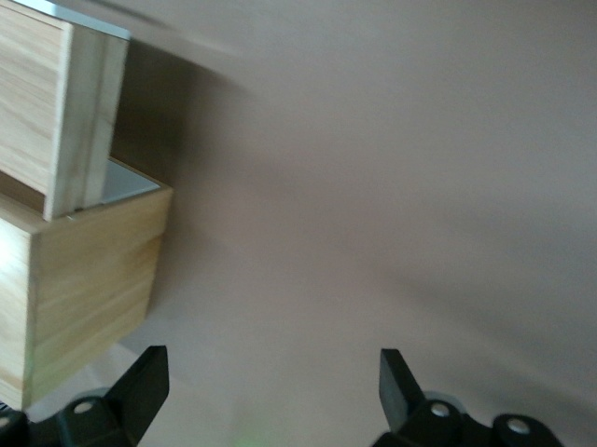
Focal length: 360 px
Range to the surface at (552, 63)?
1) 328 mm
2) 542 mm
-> 1
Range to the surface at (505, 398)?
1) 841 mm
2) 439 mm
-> 2
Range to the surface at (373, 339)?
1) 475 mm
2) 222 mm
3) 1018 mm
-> 1
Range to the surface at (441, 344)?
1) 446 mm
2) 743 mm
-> 1
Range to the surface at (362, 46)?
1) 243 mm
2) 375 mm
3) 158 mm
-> 2
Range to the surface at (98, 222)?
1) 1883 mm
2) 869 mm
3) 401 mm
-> 3
